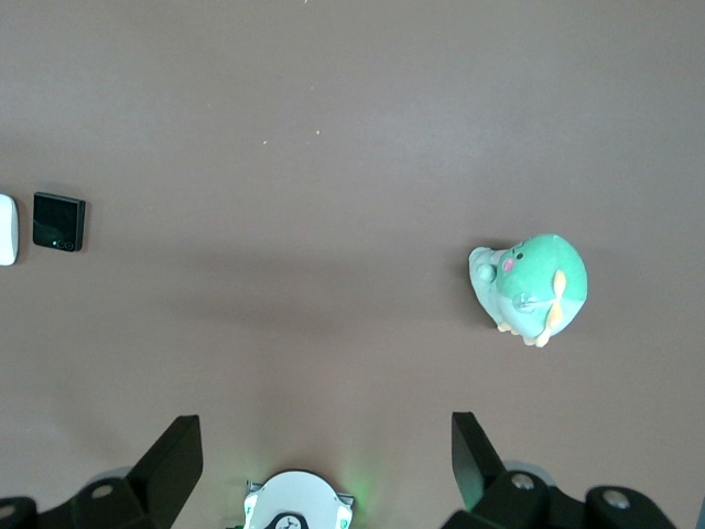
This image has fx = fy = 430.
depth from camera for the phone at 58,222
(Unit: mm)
661 mm
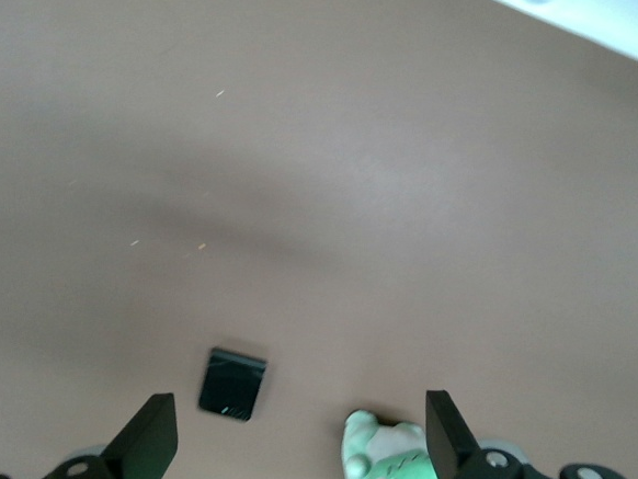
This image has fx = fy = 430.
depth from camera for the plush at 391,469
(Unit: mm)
424 mm
